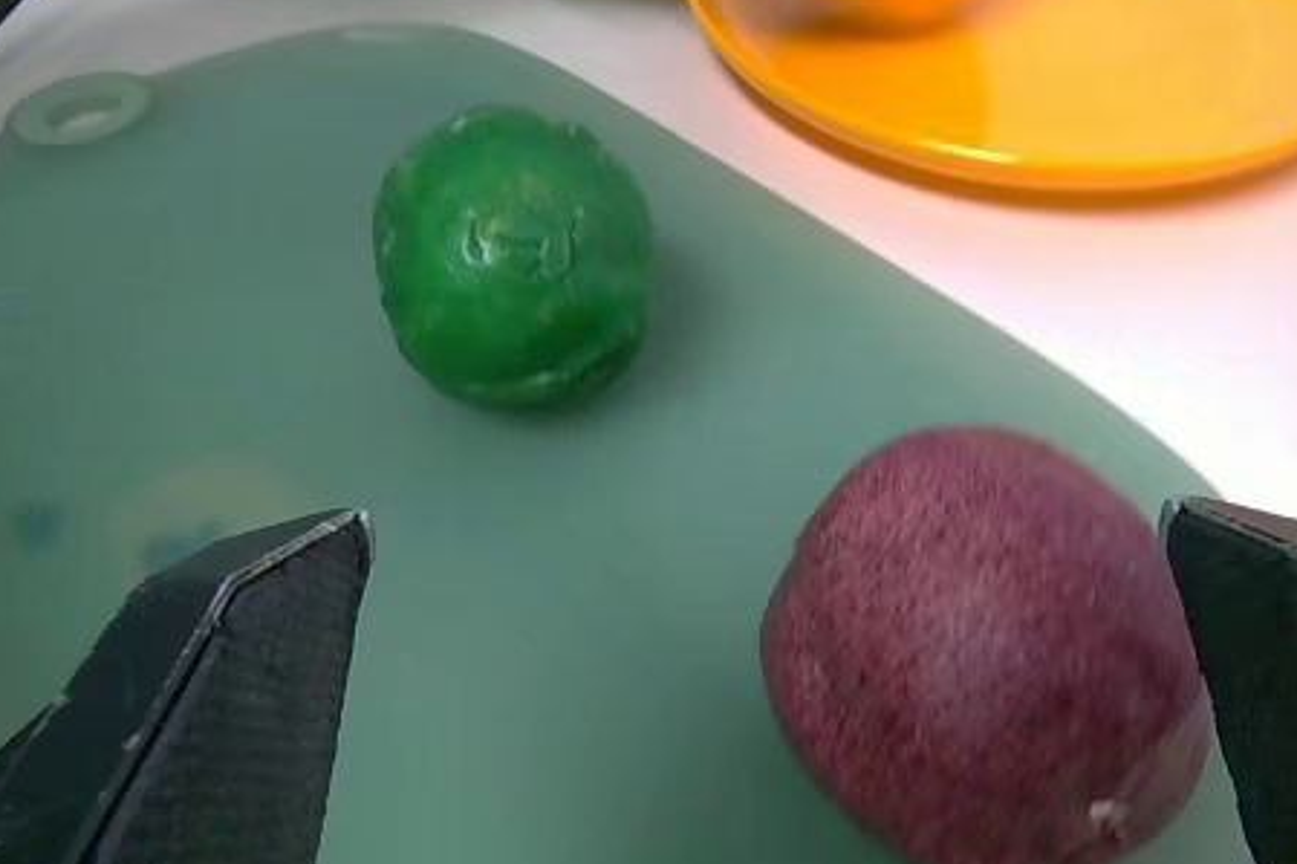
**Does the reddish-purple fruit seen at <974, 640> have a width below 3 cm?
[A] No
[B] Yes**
A

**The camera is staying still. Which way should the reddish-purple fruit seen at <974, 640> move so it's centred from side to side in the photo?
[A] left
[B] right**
A

